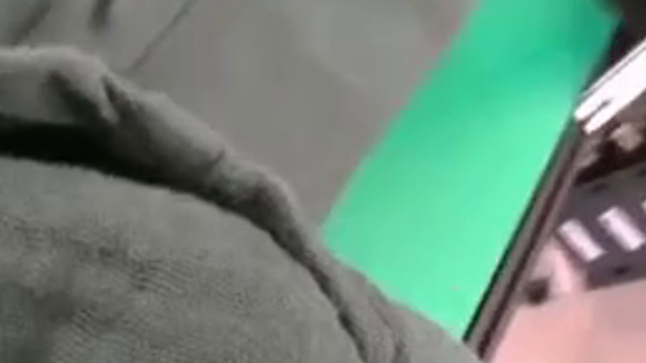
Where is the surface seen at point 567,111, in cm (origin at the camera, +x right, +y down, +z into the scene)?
(15.9, -4.6, 56.6)

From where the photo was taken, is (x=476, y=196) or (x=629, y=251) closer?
(x=476, y=196)

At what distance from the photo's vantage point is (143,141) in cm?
9.5

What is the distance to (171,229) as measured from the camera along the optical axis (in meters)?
0.088

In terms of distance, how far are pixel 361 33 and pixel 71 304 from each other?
15.47 inches

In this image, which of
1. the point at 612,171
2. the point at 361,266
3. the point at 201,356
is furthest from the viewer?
the point at 612,171

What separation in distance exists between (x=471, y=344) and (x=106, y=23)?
25.6cm

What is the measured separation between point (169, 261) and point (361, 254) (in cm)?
34.1

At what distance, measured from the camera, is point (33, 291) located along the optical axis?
0.083 meters

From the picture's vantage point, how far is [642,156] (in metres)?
0.708

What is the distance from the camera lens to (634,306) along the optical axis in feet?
6.484

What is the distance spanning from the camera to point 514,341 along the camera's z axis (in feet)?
5.546

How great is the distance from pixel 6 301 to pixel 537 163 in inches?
18.83

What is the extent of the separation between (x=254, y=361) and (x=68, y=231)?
2.5 cm

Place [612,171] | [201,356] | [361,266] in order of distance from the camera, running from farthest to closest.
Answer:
[612,171] > [361,266] > [201,356]

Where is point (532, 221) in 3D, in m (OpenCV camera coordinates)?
(0.124, 0.025, 0.511)

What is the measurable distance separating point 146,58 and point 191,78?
0.98 inches

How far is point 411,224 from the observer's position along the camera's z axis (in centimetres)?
45.0

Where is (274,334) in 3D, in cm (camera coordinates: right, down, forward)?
(-0.5, 1.6, 8.4)

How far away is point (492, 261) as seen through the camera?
479 millimetres

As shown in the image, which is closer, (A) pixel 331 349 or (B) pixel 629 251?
(A) pixel 331 349

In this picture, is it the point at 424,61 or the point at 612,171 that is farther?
the point at 612,171

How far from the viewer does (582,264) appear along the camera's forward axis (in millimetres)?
809
